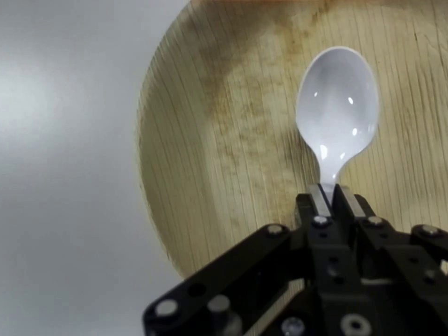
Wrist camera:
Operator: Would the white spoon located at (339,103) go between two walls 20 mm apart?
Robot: No
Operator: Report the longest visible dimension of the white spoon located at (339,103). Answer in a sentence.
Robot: I'd say 66 mm.
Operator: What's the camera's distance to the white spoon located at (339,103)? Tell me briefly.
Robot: 167 mm from the camera.
